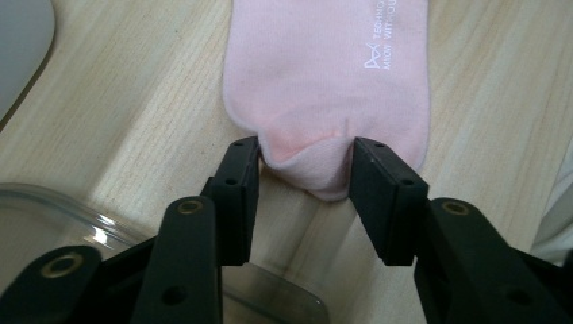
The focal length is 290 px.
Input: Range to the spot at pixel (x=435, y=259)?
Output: Roughly 6.5 centimetres
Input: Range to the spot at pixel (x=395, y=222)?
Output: Roughly 7.2 centimetres
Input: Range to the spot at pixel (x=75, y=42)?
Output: Roughly 11.9 centimetres
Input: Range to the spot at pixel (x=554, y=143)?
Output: Roughly 11.6 centimetres
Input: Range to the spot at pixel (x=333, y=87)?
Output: Roughly 10.3 centimetres
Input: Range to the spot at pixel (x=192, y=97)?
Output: Roughly 11.6 centimetres
